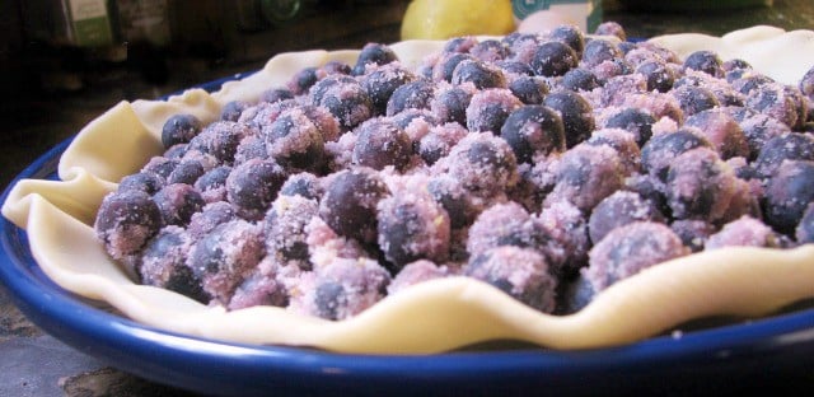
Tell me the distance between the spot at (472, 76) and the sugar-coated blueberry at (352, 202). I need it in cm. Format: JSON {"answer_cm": 7}
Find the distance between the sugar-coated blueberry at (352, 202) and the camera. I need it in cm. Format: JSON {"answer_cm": 22}
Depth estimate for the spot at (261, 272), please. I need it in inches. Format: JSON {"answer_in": 9}
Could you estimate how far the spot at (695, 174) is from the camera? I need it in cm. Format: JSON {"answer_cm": 21}
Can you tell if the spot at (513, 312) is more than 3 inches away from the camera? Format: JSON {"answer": true}
